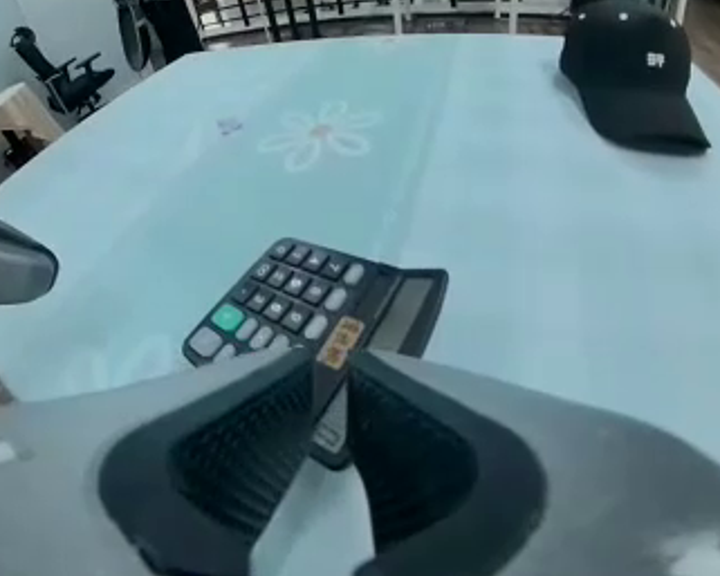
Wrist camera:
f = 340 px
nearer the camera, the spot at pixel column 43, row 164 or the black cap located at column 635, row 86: black cap located at column 635, row 86
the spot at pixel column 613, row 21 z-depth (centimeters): 27
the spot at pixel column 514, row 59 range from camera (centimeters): 43
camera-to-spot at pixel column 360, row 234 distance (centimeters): 28
